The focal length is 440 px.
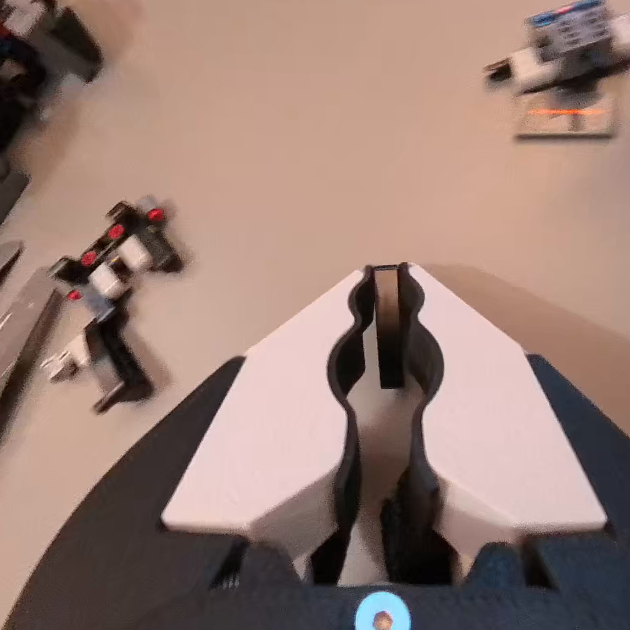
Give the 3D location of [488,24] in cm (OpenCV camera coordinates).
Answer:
(6.7, -11.0, 15.8)

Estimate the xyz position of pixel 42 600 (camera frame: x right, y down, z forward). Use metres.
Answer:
(-0.032, 0.035, 0.061)

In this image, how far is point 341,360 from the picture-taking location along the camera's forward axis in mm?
97

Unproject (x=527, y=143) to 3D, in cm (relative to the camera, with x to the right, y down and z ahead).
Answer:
(7.6, -6.1, 14.5)

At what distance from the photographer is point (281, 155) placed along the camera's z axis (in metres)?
0.18

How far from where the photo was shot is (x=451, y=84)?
16.0cm

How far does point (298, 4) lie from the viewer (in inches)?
7.65

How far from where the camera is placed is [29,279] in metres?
0.22

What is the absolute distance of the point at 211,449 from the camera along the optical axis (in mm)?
78

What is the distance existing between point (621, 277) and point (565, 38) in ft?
0.25

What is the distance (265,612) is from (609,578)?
0.04 meters

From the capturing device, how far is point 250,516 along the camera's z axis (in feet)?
0.22

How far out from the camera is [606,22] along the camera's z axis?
12.4 centimetres

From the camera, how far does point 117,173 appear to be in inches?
8.46
